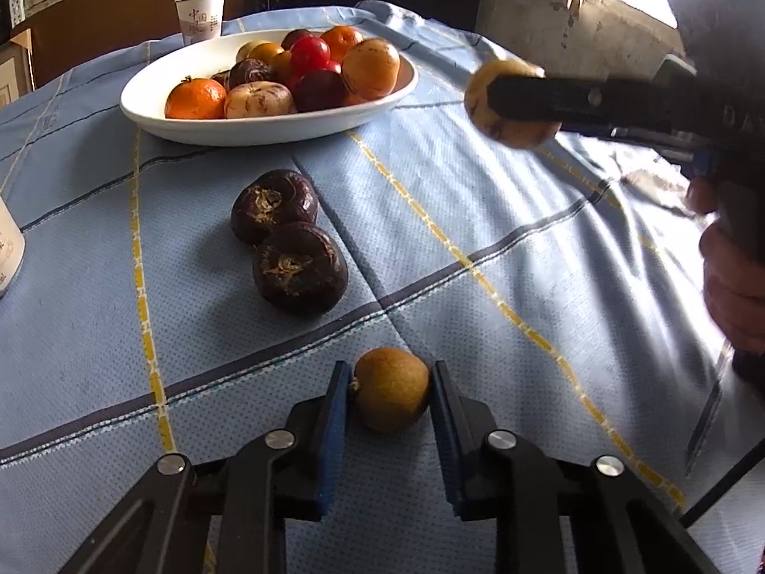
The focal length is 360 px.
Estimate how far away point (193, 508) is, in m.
0.06
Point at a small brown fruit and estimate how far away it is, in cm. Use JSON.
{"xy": [392, 388], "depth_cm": 11.2}
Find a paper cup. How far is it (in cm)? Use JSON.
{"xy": [199, 17], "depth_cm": 32.6}
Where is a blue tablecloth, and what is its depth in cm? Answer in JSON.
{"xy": [512, 203], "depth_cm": 22.7}
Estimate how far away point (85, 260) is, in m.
0.15
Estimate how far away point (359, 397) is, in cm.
11.6
